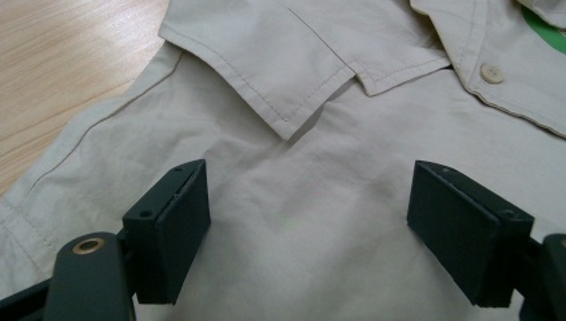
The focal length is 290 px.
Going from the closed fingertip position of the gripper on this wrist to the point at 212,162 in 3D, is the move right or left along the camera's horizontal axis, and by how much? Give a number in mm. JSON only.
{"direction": "left", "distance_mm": 36}

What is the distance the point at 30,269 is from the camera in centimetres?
8.5

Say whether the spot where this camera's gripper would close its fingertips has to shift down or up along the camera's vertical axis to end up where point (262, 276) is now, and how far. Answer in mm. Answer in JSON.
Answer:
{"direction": "down", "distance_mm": 29}

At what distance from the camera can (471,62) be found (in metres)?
0.125

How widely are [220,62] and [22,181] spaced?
0.265 ft

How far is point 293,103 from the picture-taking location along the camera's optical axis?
0.110m

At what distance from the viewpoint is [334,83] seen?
0.116 m

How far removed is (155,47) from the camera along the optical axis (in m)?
0.149

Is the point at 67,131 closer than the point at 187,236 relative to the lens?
No

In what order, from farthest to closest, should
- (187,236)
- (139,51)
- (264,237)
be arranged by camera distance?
(139,51), (264,237), (187,236)

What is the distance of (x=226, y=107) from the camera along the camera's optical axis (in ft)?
0.402

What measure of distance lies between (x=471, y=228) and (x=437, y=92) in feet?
0.251

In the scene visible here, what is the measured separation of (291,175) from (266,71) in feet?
0.138

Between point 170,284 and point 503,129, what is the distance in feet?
0.420

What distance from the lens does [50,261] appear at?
8.6cm

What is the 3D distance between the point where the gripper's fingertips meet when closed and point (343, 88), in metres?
0.041

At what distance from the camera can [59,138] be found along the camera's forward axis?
10.8cm

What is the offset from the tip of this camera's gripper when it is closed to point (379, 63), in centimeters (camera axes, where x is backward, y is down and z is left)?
(-1.1, -4.9, -3.2)

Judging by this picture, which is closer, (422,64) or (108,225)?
(108,225)

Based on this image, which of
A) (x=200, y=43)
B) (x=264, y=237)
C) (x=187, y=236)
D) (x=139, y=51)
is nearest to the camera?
(x=187, y=236)

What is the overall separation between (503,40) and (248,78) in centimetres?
12.6

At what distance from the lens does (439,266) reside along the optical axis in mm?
91

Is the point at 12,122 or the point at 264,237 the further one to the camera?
the point at 12,122

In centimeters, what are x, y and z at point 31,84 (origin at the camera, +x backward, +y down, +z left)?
(-13.6, -3.6, 11.9)

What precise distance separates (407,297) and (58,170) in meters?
0.123

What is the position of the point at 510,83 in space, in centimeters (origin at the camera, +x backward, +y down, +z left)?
(-12.5, -3.4, -9.9)

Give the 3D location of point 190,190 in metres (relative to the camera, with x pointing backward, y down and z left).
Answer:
(-0.076, 0.008, 0.024)
